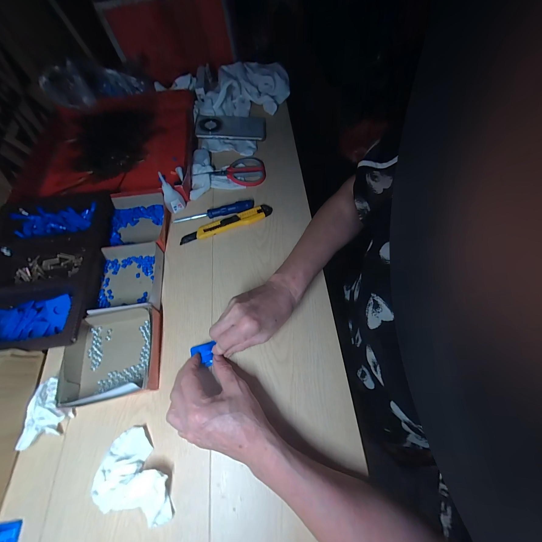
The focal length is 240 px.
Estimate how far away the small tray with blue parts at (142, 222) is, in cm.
46.7
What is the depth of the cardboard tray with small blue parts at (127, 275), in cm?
41.8
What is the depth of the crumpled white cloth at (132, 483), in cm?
29.5
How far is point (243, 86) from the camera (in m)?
0.591
